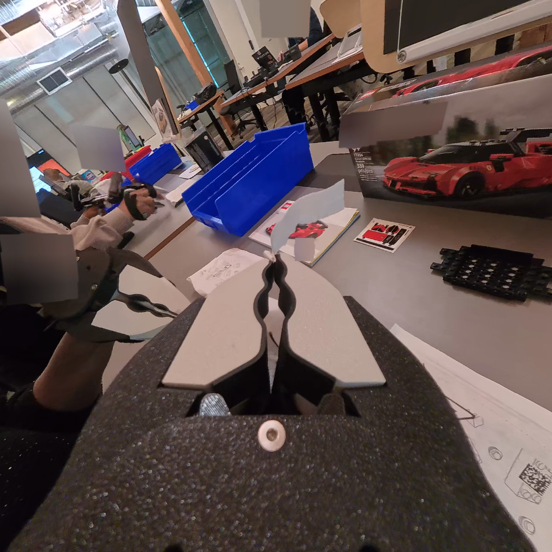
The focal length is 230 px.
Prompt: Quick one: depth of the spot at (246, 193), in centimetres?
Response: 48.6 cm

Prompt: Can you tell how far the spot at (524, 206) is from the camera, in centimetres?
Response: 25.1 cm

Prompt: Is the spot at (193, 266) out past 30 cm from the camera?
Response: Yes

